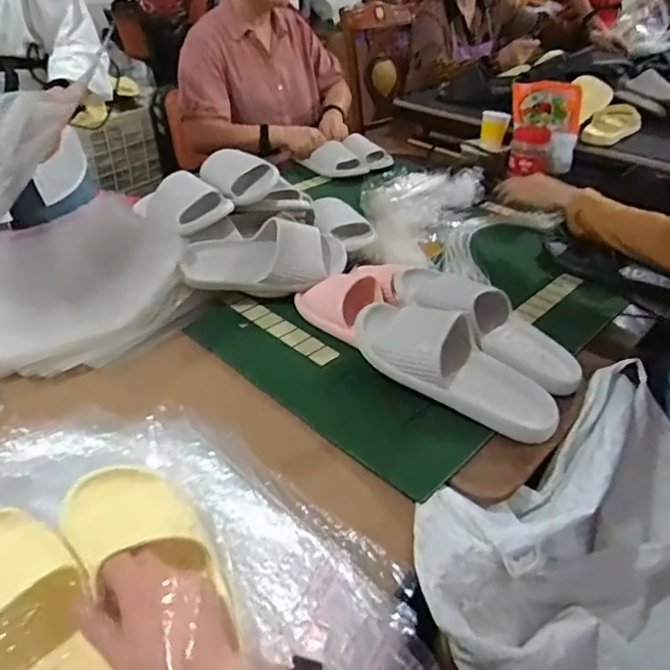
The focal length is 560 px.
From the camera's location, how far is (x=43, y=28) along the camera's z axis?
3.461ft

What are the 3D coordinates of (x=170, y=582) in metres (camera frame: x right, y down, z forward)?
(-0.126, 0.190, 0.448)

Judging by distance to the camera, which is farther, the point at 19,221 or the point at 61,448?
the point at 19,221

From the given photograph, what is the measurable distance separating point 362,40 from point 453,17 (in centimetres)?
52.0

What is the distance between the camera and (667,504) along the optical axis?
81.0 centimetres

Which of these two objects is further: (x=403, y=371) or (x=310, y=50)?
(x=310, y=50)

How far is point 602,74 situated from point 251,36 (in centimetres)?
105.4

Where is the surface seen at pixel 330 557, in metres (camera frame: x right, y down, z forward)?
(-0.004, 0.212, 0.552)

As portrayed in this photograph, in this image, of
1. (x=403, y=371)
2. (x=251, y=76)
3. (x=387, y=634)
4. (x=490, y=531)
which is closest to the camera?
(x=387, y=634)

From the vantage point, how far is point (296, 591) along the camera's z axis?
0.523 metres

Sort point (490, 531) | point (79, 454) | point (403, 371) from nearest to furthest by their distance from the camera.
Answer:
point (490, 531), point (79, 454), point (403, 371)

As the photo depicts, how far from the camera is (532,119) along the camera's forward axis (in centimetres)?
140.8

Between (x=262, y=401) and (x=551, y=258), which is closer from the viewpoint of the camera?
(x=262, y=401)

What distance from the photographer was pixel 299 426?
717mm

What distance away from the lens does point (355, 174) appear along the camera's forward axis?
1.446 meters

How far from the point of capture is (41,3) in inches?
40.61

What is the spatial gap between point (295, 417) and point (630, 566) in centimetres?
50.0

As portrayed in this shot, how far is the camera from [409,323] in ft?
2.436

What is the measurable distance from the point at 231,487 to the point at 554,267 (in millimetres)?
772

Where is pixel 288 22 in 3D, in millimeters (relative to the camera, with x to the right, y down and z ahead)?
(-144, -968, 1658)

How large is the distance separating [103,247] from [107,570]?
734 mm

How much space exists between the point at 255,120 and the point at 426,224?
2.624 ft

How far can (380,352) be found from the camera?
74.6 cm
